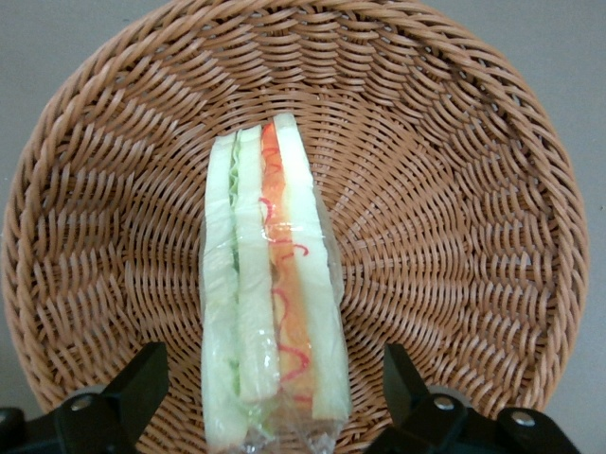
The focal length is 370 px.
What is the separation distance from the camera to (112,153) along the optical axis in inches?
7.69

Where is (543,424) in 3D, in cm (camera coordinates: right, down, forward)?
(6.1, 4.9, 9.4)

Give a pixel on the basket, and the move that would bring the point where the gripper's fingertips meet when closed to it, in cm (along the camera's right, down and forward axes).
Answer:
(454,217), offset (10.3, -6.1, 6.0)

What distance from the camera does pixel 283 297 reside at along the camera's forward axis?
0.13 metres

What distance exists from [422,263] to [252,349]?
0.453ft

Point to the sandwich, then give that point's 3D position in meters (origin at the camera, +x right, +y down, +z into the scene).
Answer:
[272, 312], at (-0.012, 0.028, 0.128)

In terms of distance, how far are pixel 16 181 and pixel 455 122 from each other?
0.22 metres

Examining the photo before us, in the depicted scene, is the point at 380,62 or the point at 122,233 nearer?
the point at 380,62

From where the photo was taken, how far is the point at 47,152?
17.1 cm

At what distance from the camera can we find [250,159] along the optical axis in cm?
16.7

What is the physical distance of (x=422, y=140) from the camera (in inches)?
8.54

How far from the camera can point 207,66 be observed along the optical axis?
18.7cm

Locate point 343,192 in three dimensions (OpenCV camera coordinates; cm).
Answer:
(2.2, -2.4, 21.9)

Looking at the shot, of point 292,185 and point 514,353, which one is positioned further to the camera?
point 514,353

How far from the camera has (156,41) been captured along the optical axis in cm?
16.6

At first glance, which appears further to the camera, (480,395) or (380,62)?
(480,395)

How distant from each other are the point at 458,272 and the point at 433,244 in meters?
0.03

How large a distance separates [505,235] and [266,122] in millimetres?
150

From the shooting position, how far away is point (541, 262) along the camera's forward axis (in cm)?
19.5
